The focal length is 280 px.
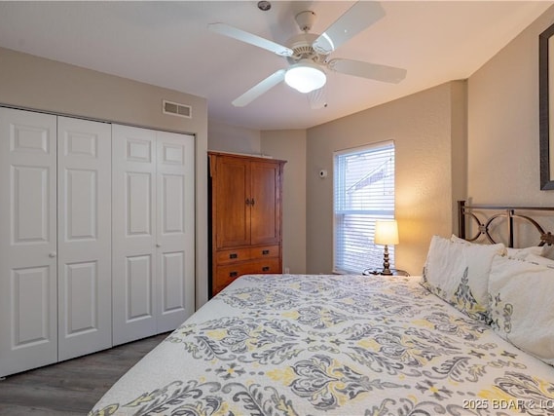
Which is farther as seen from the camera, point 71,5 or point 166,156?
point 166,156

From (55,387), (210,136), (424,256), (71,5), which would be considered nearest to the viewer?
(71,5)

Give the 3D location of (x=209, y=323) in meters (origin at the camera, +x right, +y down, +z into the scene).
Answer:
(-0.32, 0.56, 1.36)

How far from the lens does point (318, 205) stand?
394cm

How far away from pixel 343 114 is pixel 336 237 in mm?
1580

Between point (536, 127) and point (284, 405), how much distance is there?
2.08 meters

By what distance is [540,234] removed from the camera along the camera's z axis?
5.14ft

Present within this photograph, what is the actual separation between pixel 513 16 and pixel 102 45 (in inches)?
107

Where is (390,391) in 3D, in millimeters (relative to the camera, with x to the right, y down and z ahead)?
(349, 559, 838)

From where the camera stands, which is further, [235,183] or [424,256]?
[235,183]

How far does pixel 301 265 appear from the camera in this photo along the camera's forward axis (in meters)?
4.15

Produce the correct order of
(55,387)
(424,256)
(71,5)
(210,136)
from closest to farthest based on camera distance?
(71,5)
(55,387)
(424,256)
(210,136)

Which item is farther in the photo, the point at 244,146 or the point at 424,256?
the point at 244,146

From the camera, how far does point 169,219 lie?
114 inches

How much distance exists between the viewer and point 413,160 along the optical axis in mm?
2779

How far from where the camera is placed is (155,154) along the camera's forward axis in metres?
2.83

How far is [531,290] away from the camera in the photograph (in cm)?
108

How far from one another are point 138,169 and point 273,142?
6.64ft

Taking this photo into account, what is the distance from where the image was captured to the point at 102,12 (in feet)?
5.63

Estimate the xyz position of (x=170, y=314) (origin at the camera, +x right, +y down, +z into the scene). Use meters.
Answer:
(-1.08, 1.09, 2.92)

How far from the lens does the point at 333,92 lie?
2.76 metres

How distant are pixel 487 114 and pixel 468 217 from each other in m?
0.87

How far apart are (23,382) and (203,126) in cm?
259
